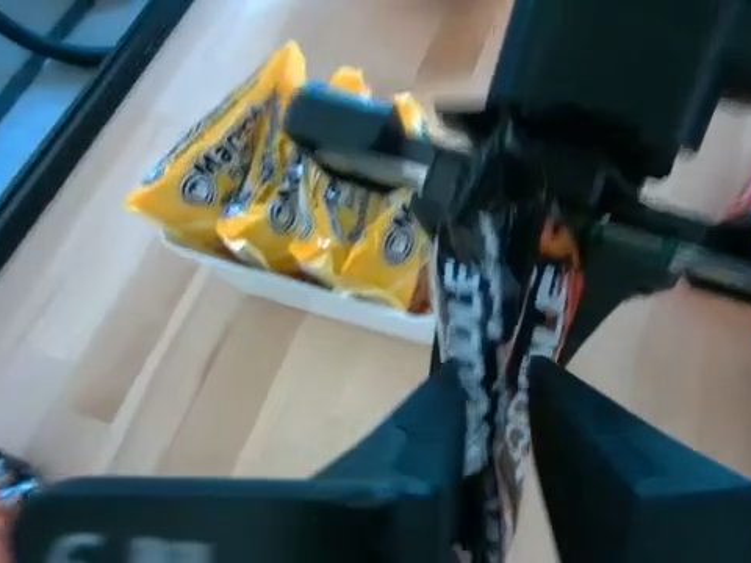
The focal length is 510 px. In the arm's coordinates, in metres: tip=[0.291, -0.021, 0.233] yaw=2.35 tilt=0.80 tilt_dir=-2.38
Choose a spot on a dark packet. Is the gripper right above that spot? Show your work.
Dark packet: at (493, 338)
Going straight down, the gripper lands at: (456, 478)
Offset right in the image ≈ -0.001 m
Offset up in the image ≈ 0.006 m
Image right, in the arm's axes = (cos(yaw), sin(yaw)) = (cos(2.35), sin(2.35)) = (-0.703, 0.711)
Image up, in the arm's axes = (-sin(yaw), cos(yaw)) = (-0.711, -0.703)
Move = offset right × image right + offset up × image up = -0.001 × (-0.703, 0.711) + 0.006 × (-0.711, -0.703) = (-0.004, -0.005) m
New position = tip + move = (0.291, -0.021) + (-0.004, -0.005) = (0.287, -0.026) m
Length of the move = √((-0.004)² + (-0.005)²) = 0.006 m
Lined up (within 0.02 m)? 0.006 < 0.02, so yes
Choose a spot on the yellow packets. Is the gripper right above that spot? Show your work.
Yellow packets: at (280, 204)
Going straight down, the gripper lands at: (456, 478)
Offset right in the image ≈ -0.103 m
Offset up in the image ≈ 0.137 m
Image right, in the arm's axes = (cos(yaw), sin(yaw)) = (cos(2.35), sin(2.35)) = (-0.703, 0.711)
Image up, in the arm's axes = (-sin(yaw), cos(yaw)) = (-0.711, -0.703)
Move = offset right × image right + offset up × image up = -0.103 × (-0.703, 0.711) + 0.137 × (-0.711, -0.703) = (-0.025, -0.170) m
New position = tip + move = (0.291, -0.021) + (-0.025, -0.170) = (0.266, -0.191) m
Length of the move = √((-0.025)² + (-0.170)²) = 0.172 m
Lined up (within 0.02 m)? 0.172 ≥ 0.02, so no
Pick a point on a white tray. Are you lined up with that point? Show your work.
White tray: at (310, 294)
Going straight down, the gripper lands at: (456, 478)
Offset right in the image ≈ -0.092 m
Offset up in the image ≈ 0.101 m
Image right, in the arm's axes = (cos(yaw), sin(yaw)) = (cos(2.35), sin(2.35)) = (-0.703, 0.711)
Image up, in the arm's axes = (-sin(yaw), cos(yaw)) = (-0.711, -0.703)
Move = offset right × image right + offset up × image up = -0.092 × (-0.703, 0.711) + 0.101 × (-0.711, -0.703) = (-0.007, -0.136) m
New position = tip + move = (0.291, -0.021) + (-0.007, -0.136) = (0.284, -0.157) m
Length of the move = √((-0.007)² + (-0.136)²) = 0.136 m
Lined up (within 0.02 m)? 0.136 ≥ 0.02, so no
